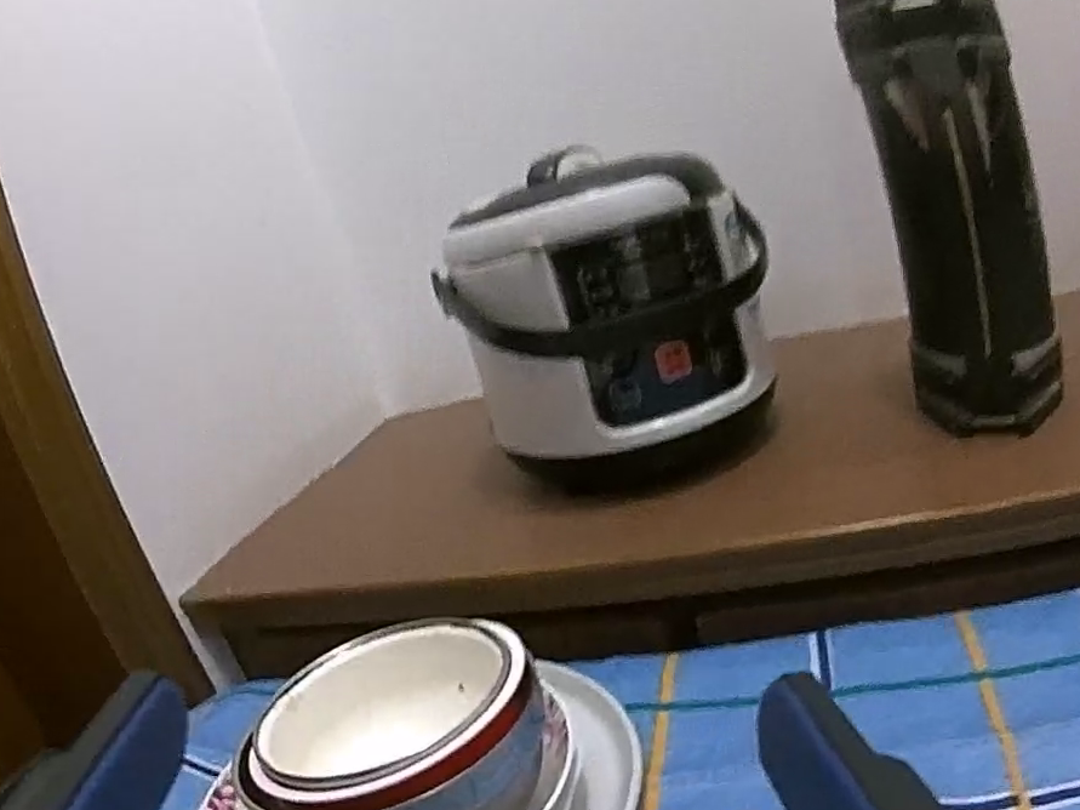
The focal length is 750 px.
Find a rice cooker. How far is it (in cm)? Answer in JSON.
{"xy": [599, 287], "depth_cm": 41.7}
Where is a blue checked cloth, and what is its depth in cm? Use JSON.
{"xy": [1078, 703], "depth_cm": 23.5}
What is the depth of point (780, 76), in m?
0.59
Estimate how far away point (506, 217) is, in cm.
42.1
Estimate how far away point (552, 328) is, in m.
0.43
